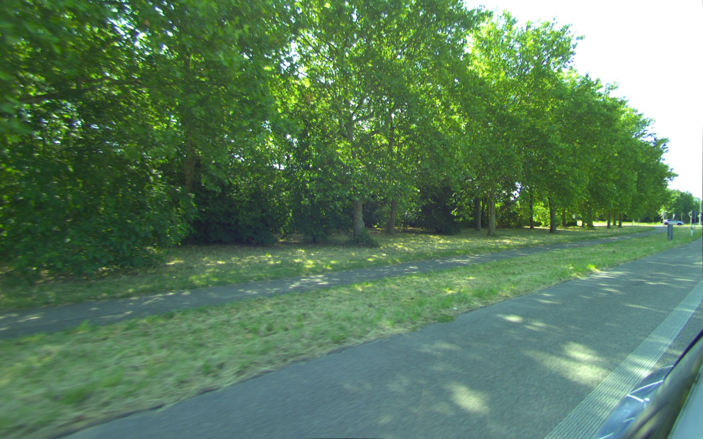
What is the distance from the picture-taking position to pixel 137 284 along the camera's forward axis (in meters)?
8.95

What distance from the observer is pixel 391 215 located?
2814 cm

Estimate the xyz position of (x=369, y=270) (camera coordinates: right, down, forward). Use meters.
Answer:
(0.73, 1.72, 11.84)

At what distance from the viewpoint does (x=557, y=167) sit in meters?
23.8

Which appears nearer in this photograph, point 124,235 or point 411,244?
point 124,235

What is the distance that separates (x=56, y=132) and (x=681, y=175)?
61194 mm

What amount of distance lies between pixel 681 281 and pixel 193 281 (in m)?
11.9

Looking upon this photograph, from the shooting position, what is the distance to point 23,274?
390 inches

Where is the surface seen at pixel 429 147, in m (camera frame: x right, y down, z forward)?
(3.76, -2.96, 16.57)

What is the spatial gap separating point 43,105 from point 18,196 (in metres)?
2.83

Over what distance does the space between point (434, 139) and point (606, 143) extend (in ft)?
50.6

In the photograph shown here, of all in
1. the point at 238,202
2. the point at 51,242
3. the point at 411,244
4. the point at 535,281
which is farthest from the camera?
the point at 411,244

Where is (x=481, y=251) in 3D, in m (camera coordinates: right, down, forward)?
(6.67, 1.72, 18.00)

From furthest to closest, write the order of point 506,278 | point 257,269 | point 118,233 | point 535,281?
point 257,269, point 118,233, point 506,278, point 535,281

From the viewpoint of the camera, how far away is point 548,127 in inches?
866

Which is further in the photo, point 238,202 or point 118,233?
point 238,202

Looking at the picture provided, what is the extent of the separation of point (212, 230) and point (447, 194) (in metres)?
21.7

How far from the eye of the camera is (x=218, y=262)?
502 inches

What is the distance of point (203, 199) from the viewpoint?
57.0ft

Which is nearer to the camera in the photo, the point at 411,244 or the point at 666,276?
the point at 666,276

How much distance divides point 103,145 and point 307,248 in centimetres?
1046

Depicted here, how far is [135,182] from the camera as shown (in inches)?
438

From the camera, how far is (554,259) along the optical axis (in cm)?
1318
